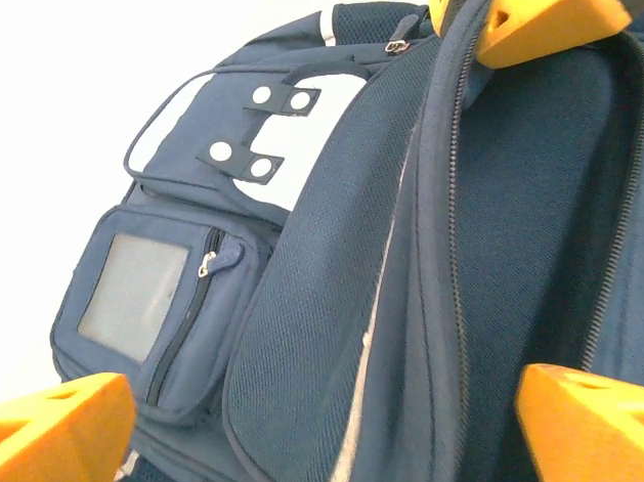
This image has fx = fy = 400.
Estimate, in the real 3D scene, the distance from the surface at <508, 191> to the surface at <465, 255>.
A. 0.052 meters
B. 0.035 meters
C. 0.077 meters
B
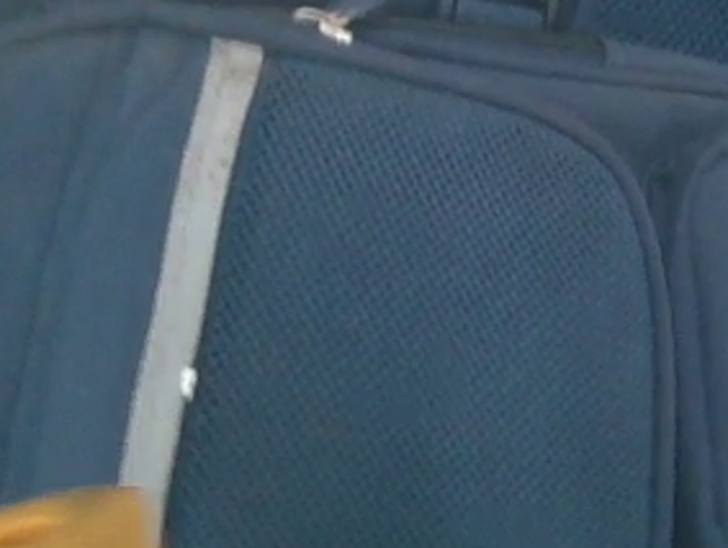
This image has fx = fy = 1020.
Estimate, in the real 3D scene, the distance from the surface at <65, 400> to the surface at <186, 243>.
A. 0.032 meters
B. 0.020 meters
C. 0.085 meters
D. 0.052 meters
A
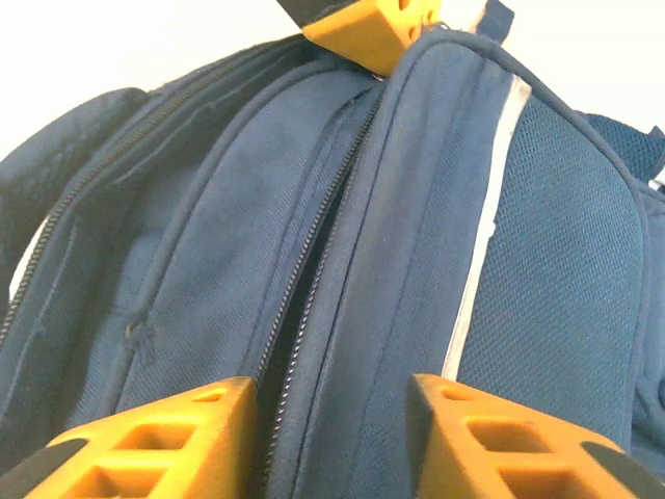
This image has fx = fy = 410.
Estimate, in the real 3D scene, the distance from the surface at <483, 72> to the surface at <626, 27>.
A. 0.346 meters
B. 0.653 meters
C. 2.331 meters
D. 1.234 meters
A
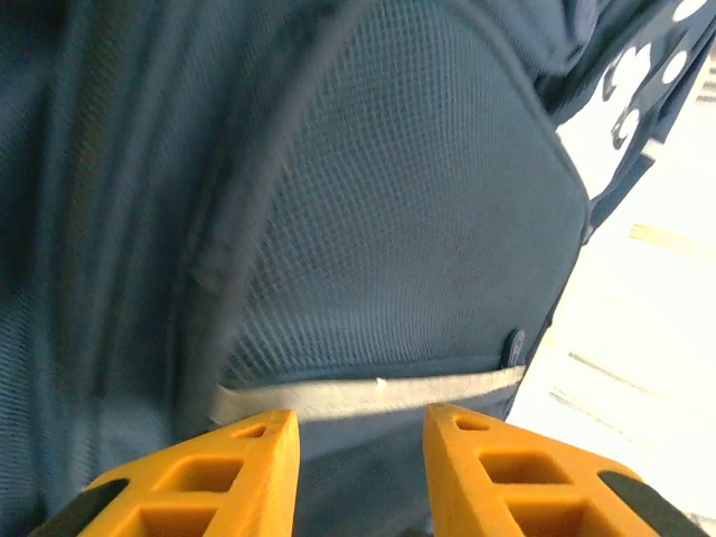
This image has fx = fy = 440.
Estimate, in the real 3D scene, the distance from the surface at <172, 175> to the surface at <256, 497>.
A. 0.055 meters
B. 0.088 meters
A
